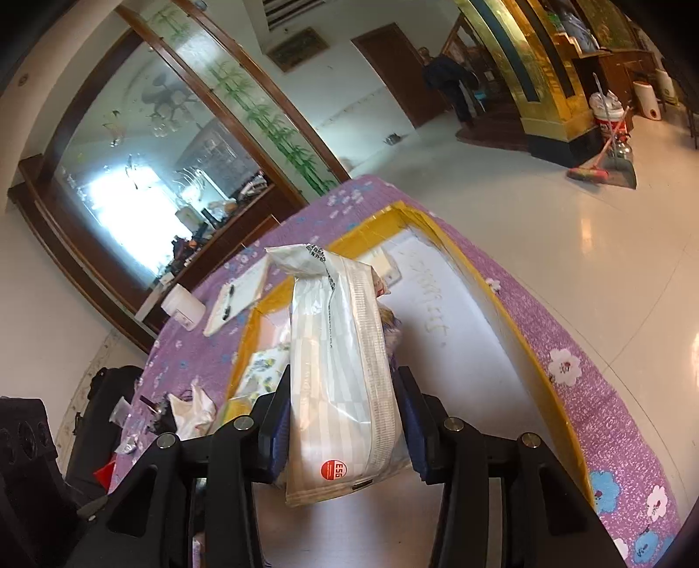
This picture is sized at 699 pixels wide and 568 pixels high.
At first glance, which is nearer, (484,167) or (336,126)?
(484,167)

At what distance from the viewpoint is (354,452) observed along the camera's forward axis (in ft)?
0.249

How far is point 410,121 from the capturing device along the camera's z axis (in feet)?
12.437

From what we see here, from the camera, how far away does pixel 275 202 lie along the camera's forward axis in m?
1.177

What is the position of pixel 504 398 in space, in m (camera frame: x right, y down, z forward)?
(0.086, 0.052, 0.120)

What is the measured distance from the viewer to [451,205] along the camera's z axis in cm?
172.1

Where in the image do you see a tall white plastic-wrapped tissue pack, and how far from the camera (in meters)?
[341,363], 0.089 meters

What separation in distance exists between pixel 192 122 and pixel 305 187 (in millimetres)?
2262

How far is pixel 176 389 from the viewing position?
0.443 meters

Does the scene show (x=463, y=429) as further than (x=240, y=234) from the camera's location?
No

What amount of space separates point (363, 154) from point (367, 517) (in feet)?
15.360

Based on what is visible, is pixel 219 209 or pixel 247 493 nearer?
pixel 247 493

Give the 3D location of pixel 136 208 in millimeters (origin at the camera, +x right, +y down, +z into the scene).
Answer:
(-1295, -581, 1223)

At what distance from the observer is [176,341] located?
2.169 feet

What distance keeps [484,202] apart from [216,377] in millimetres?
1777

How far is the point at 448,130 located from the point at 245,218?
3227 mm

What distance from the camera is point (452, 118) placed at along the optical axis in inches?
126.70

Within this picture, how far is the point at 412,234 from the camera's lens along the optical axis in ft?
0.916
